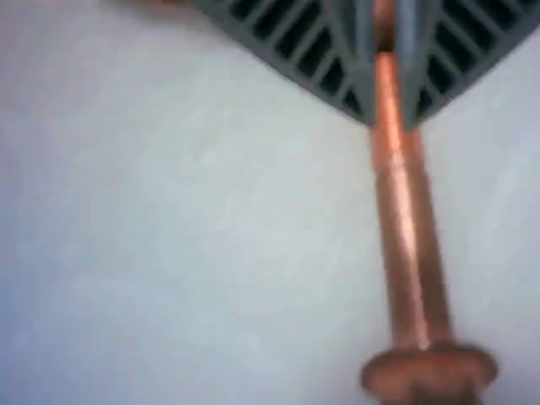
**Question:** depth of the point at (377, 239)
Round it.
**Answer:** About 7 in.

